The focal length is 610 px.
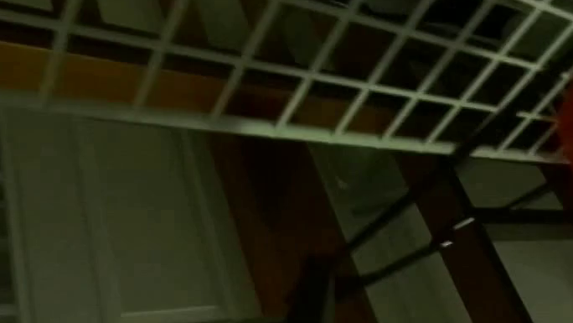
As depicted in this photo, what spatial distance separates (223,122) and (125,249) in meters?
1.199

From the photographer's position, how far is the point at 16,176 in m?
1.448

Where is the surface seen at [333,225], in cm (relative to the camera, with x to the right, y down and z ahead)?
(4.1, 5.4, 52.3)

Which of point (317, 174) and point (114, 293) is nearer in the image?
point (317, 174)

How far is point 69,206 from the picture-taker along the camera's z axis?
1.430m

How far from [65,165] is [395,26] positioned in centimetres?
138.3

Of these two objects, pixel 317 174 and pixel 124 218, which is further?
pixel 124 218

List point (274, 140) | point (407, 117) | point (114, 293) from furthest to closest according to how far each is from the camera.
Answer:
point (114, 293), point (274, 140), point (407, 117)

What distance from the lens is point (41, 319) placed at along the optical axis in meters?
1.251

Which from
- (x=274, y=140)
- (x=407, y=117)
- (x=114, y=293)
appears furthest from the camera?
(x=114, y=293)

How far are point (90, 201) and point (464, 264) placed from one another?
926mm

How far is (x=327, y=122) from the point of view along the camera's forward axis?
0.826 ft

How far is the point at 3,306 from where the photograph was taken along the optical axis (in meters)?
1.367

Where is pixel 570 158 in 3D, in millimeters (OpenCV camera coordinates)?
(139, -2, 287)

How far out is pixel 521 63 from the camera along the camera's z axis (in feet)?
0.845

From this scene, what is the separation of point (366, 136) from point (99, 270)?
1164 millimetres

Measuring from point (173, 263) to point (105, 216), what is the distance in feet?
0.601

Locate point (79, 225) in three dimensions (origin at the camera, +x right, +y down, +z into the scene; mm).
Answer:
(-441, 141, 1405)

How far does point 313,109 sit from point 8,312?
130.8 cm

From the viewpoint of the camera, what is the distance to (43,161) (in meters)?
1.489

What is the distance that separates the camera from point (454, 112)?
0.273m

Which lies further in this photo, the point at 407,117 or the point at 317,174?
the point at 317,174

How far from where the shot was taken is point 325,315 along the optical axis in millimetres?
130
